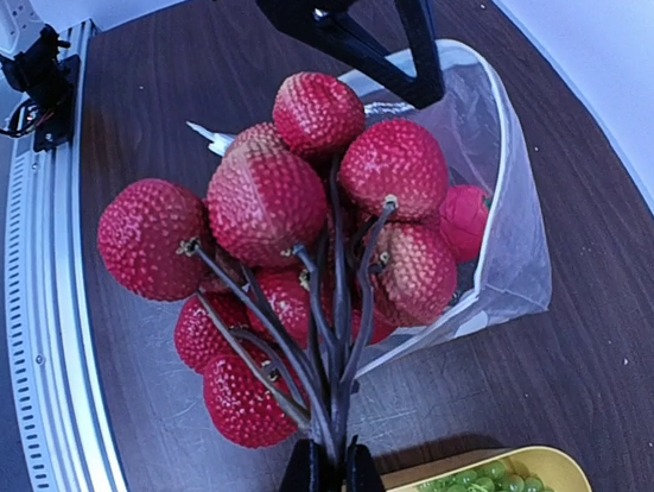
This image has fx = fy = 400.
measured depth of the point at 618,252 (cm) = 39.8
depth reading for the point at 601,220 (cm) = 41.5
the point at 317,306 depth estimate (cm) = 10.2
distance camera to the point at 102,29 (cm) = 64.0
